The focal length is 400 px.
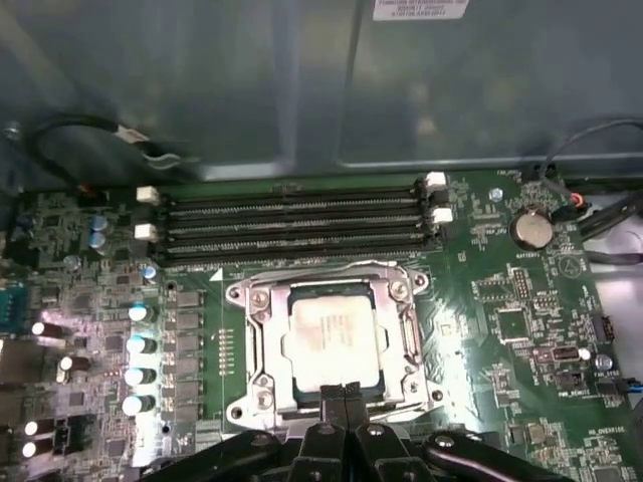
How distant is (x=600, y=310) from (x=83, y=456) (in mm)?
260

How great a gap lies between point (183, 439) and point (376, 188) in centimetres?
15.6

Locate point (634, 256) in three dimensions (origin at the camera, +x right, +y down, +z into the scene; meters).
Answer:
(0.187, 0.007, 0.234)

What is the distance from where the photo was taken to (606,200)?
0.246m

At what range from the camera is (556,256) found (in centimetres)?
21.6

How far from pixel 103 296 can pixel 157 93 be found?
0.103 metres

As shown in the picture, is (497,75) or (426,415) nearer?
(497,75)

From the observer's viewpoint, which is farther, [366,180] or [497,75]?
[366,180]

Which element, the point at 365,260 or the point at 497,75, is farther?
the point at 365,260

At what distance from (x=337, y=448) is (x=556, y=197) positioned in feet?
0.655

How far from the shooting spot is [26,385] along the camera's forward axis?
0.181m

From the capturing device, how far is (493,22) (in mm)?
133

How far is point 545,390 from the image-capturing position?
193 mm

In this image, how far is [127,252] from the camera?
0.203 metres

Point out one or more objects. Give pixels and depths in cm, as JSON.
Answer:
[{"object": "green motherboard", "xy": [483, 340], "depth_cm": 19.9}, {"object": "cpu cover", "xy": [407, 301], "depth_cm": 19.7}, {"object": "round coin battery", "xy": [530, 229], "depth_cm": 21.3}]

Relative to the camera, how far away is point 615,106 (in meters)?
0.186

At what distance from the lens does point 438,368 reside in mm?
193

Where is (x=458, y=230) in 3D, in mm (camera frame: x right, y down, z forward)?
(76, -8, 217)
